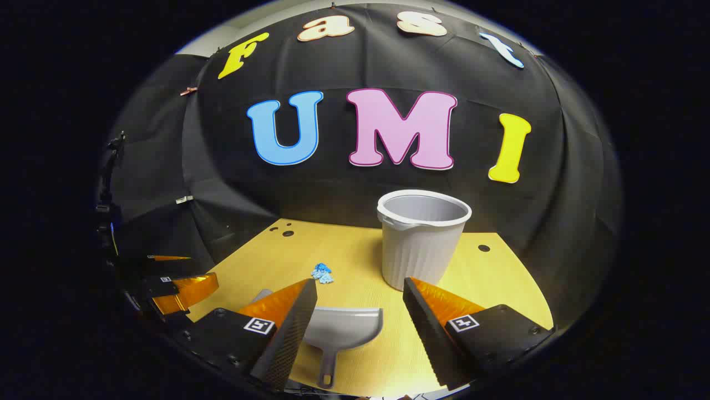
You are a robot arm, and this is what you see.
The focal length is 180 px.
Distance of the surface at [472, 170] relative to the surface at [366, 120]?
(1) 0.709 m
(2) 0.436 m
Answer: 2
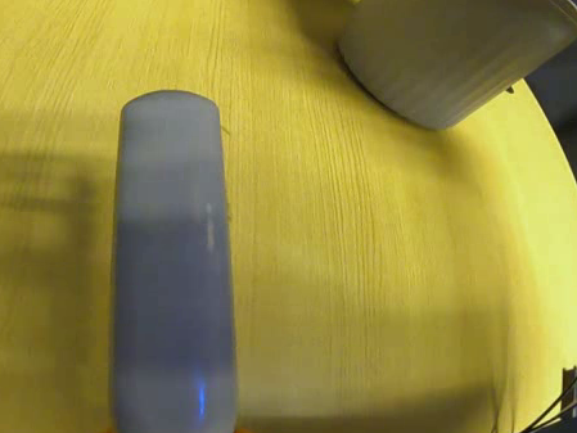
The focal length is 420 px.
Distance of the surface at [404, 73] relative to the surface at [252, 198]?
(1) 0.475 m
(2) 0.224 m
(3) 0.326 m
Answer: 2
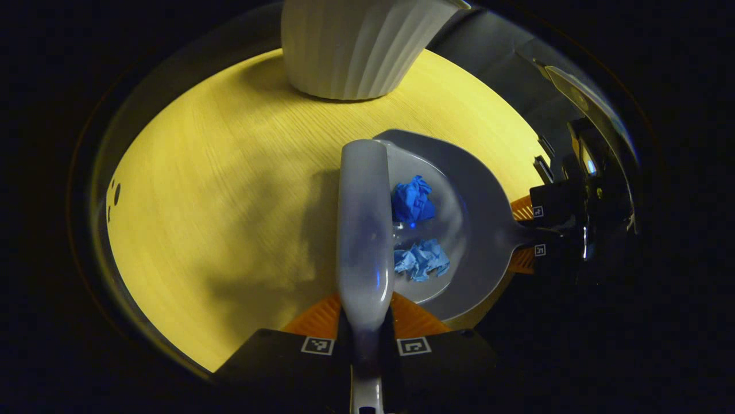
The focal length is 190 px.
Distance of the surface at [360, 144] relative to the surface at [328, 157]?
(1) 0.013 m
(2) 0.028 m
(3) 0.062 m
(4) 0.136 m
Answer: 3
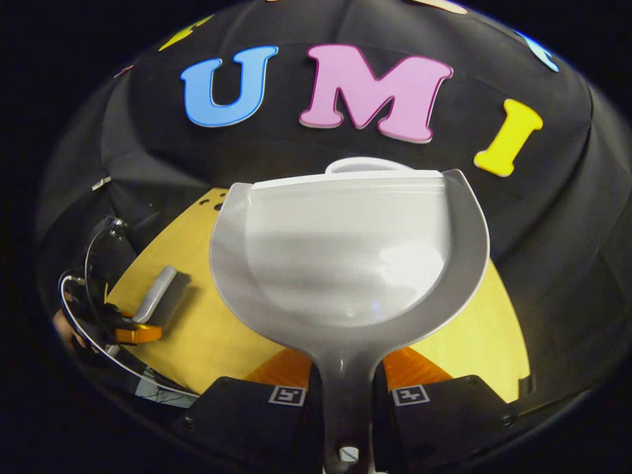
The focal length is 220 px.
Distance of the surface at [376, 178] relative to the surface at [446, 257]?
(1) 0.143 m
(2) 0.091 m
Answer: 2
